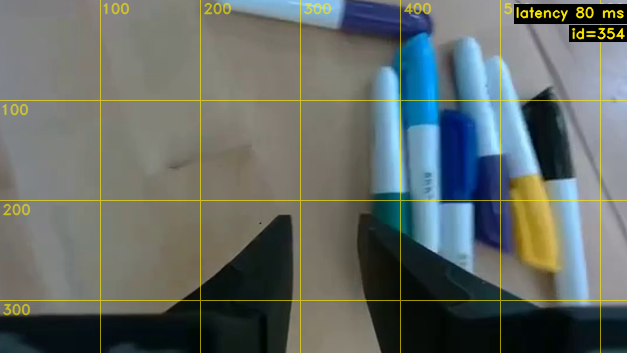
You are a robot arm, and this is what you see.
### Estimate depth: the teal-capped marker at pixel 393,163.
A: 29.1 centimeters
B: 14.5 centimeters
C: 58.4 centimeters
B

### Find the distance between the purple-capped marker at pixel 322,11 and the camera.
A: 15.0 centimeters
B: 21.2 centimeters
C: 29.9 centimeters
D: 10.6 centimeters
A

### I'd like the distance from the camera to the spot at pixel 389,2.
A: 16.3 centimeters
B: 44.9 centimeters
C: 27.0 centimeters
A

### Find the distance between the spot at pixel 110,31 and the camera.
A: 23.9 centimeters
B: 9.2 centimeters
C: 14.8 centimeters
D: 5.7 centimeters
C

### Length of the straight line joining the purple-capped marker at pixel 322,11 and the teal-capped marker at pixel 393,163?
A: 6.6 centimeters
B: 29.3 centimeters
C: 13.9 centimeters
A

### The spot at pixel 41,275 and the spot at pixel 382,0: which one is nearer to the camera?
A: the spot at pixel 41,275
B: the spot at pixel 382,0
A

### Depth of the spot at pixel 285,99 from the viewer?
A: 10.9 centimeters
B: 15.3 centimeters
B

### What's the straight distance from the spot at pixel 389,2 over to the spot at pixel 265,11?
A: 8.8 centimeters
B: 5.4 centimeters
B

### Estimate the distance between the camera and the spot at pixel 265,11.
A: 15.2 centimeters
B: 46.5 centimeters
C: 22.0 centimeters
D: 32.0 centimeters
A

